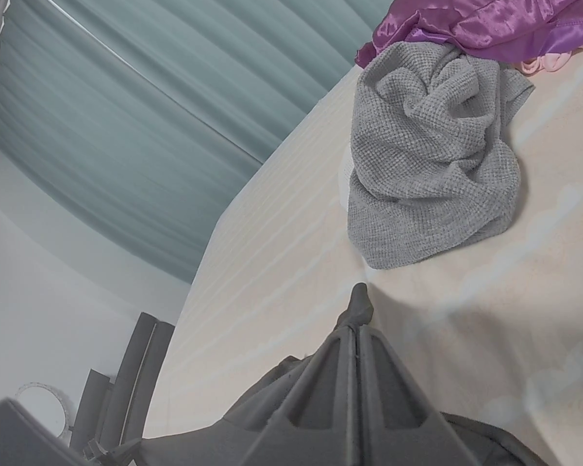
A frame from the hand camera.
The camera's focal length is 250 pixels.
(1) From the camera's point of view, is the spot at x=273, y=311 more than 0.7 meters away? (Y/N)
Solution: N.
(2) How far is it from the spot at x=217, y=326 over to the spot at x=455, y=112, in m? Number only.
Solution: 0.575
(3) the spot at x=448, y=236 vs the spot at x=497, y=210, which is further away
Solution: spot at x=448, y=236
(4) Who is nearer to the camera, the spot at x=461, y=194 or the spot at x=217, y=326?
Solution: spot at x=461, y=194
